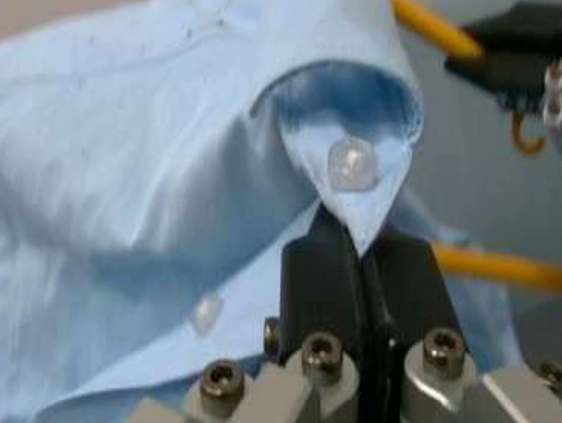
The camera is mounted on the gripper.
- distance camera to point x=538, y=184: 64.4 cm
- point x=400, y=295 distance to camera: 11.2 cm
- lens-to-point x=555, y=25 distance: 22.8 cm
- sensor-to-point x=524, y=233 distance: 66.0 cm
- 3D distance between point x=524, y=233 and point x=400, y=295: 62.6 cm
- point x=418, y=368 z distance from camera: 9.5 cm
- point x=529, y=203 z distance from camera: 65.0 cm
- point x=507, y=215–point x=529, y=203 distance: 3.1 cm
